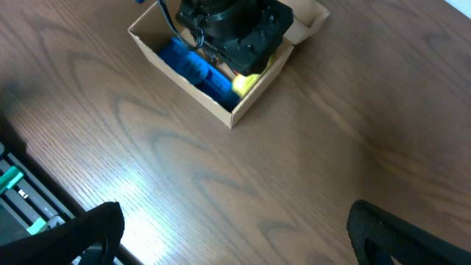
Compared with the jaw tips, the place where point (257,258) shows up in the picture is lower.
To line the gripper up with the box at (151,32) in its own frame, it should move 0.129 m left and 0.058 m up.
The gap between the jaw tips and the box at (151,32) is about 0.352 m.
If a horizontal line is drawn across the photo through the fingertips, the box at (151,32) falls above it.
